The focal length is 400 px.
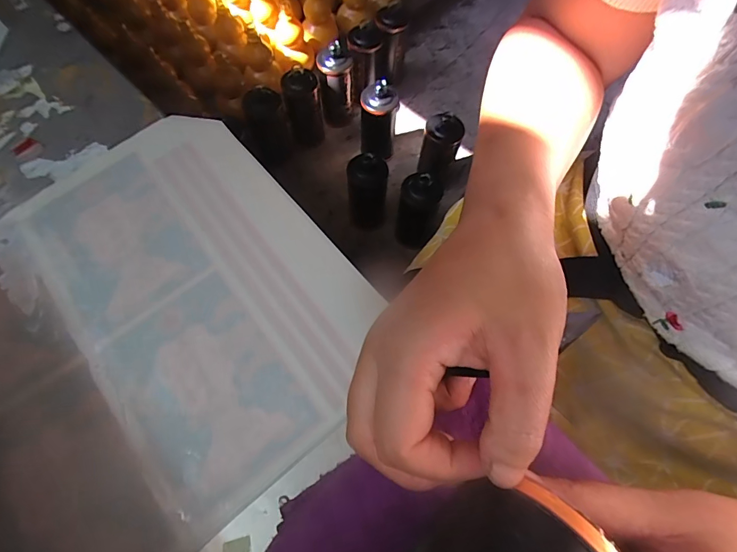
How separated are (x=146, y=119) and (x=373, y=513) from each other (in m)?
0.36

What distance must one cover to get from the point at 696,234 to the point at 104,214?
38.7cm

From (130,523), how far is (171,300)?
0.14 metres

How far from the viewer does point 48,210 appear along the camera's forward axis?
0.33 metres

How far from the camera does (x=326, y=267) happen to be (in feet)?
0.97

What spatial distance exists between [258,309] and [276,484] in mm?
115

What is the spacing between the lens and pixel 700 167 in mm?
176

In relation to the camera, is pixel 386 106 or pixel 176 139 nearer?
pixel 176 139

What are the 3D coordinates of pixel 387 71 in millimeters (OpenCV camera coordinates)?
(48, -512, 1008)

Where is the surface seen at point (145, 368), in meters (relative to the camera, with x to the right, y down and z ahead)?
(-0.150, 0.062, 0.267)

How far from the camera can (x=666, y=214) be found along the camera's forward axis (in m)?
0.20

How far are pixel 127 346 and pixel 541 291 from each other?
0.869 ft

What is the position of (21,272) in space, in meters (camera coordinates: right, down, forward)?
(-0.263, -0.002, 0.304)

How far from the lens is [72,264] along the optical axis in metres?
0.30

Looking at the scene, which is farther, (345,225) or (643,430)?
(345,225)

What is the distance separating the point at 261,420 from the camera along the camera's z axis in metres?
0.26

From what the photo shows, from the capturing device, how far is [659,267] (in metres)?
0.22

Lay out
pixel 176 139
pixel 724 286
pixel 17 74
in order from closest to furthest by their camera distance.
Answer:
pixel 724 286, pixel 176 139, pixel 17 74

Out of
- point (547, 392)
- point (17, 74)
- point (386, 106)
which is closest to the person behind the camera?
point (547, 392)

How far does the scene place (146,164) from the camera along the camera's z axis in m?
0.33

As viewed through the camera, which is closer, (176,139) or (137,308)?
(137,308)

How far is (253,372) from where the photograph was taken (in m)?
0.27

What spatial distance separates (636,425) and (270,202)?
32.0 centimetres
